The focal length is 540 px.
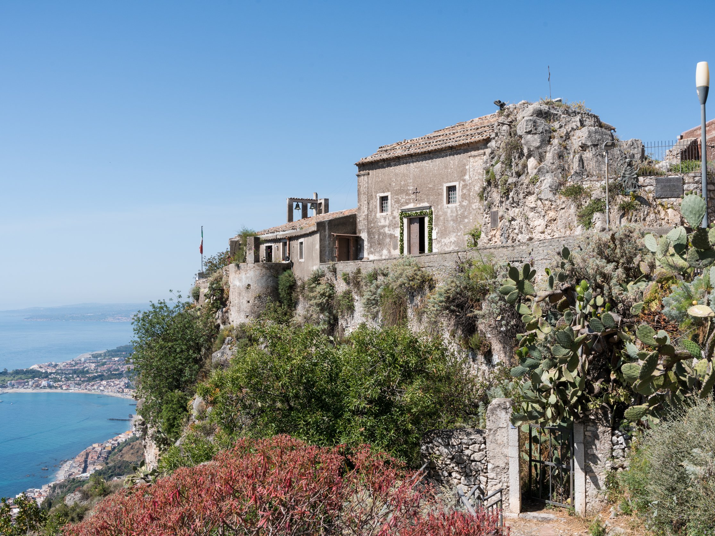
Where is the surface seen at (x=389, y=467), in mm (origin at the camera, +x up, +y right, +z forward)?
(-2983, 479, 8088)

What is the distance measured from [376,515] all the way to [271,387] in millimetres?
6463

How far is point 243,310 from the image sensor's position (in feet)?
85.8

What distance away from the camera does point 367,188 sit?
83.9 feet

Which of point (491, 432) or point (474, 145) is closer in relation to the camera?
point (491, 432)

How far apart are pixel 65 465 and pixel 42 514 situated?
58.3 meters

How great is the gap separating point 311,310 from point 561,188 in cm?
1076

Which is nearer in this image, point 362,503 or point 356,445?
point 362,503

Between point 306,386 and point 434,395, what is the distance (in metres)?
2.93

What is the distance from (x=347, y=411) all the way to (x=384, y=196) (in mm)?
14746

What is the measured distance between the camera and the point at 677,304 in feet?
26.5

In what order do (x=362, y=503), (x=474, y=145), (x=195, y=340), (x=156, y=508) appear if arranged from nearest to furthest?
(x=156, y=508)
(x=362, y=503)
(x=474, y=145)
(x=195, y=340)

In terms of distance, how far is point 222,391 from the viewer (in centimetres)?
1303

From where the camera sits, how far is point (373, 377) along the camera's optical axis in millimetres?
11854

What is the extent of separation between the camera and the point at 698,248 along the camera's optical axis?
7579 millimetres

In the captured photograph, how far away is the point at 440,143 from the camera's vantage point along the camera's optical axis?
22972 mm

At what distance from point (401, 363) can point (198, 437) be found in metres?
9.77

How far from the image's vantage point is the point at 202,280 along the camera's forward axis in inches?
1522

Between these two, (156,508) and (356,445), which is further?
(356,445)

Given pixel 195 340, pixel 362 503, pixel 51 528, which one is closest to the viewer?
pixel 362 503

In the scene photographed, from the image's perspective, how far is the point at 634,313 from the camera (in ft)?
28.3

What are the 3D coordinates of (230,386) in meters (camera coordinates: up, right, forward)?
(-2.77, -2.97, 12.59)

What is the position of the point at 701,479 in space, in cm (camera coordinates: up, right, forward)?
(-251, 408, 644)
